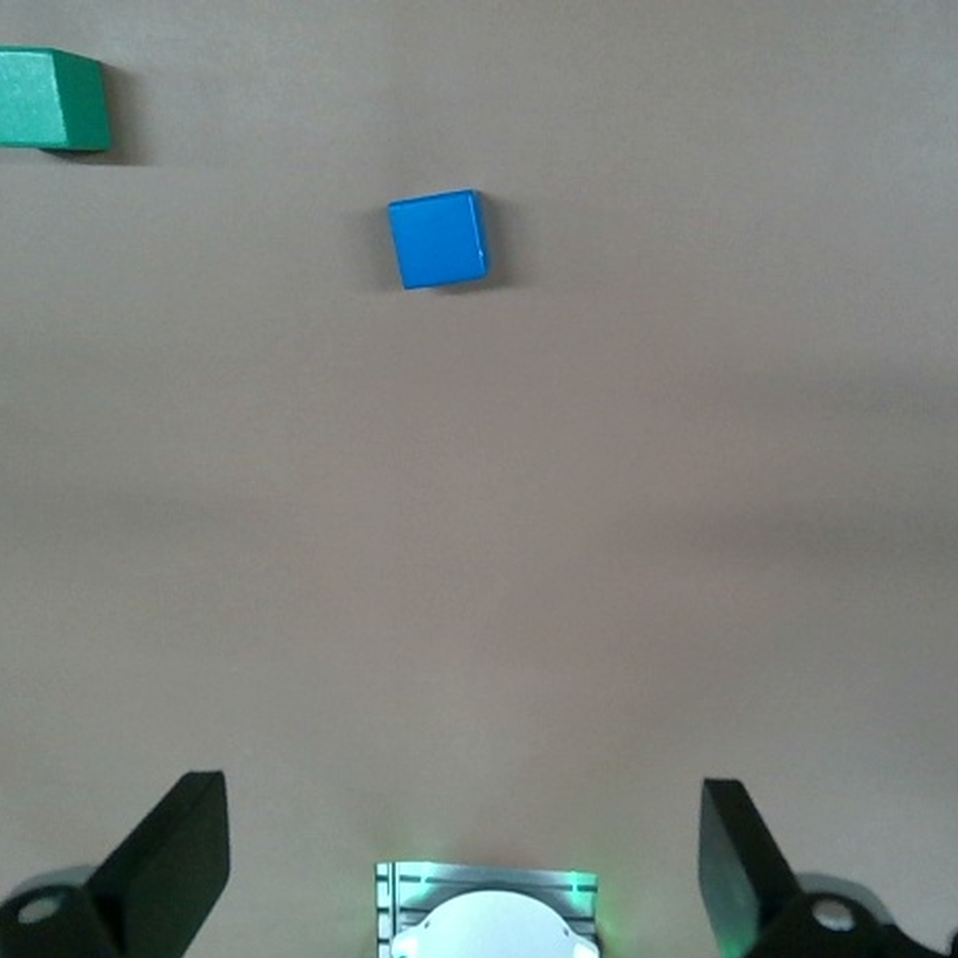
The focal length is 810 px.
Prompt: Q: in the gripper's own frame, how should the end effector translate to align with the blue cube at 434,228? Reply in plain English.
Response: Getting the TCP in line with the blue cube at 434,228 takes 0.039 m to the left and 0.182 m up.

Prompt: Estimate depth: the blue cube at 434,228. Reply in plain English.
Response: The z-distance from the camera to the blue cube at 434,228 is 0.464 m.

